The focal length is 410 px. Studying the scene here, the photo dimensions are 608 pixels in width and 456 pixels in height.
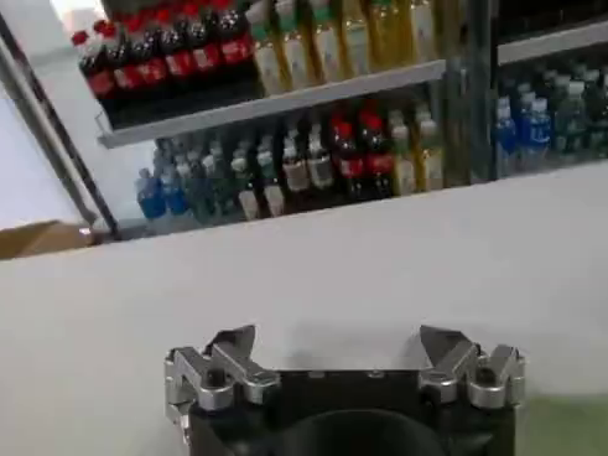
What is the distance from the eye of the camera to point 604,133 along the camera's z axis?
0.996m

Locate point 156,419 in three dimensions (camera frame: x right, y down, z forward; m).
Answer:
(-0.079, 0.103, 0.219)

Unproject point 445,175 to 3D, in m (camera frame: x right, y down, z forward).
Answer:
(0.376, -0.140, 1.080)

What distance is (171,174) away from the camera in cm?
114.0

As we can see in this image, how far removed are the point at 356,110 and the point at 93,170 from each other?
1.282m

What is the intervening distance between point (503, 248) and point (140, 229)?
46.15 inches

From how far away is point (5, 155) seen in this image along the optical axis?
182.0 centimetres

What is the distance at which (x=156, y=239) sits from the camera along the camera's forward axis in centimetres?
38.6

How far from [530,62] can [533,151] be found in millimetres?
274

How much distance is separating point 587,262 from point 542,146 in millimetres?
920

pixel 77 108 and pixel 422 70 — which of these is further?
pixel 77 108

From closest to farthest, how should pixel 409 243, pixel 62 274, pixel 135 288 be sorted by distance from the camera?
pixel 409 243 → pixel 135 288 → pixel 62 274

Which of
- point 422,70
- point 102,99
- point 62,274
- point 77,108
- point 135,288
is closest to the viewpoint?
point 135,288

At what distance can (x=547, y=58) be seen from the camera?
1103 mm

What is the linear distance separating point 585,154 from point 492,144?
0.993ft

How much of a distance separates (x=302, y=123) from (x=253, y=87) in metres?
0.250

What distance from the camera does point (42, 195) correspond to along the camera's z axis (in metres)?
1.916

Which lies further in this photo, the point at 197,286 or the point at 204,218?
the point at 204,218

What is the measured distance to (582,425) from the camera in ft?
0.542

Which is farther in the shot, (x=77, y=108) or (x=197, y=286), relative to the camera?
(x=77, y=108)

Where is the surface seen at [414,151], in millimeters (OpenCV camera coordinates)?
(290, -200, 1072)

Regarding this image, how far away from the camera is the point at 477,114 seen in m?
0.895

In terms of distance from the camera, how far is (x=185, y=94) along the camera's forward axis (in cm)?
103.6
